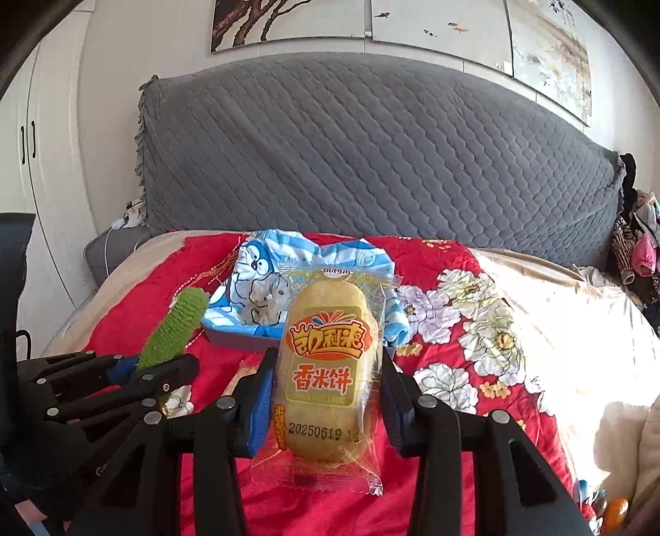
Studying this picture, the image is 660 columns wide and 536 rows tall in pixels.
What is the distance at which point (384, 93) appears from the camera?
1.792 ft

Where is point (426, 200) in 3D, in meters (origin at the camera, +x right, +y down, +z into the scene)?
(0.293, -0.260, 0.681)

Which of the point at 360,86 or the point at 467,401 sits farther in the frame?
the point at 360,86

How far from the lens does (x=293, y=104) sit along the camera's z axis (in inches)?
22.81

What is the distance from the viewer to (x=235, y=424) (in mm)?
67

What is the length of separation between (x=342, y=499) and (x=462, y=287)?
1.441 ft

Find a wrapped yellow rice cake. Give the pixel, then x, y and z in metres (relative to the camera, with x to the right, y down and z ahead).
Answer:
(323, 371), at (-0.002, 0.031, 0.091)

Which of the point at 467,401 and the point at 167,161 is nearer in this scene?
the point at 467,401

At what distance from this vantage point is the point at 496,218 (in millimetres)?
672

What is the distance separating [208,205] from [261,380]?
2.586 ft

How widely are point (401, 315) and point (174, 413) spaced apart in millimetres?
352

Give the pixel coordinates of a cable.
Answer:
(105, 251)

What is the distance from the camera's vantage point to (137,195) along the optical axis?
97.9 cm

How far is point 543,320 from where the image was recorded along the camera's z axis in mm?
416

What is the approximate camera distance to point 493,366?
1.022ft

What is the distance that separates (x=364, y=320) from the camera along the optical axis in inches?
3.88

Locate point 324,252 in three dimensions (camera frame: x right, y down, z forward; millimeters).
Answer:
(-8, -70, 503)

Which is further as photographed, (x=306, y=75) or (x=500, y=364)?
(x=306, y=75)

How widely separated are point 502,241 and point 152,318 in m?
1.000
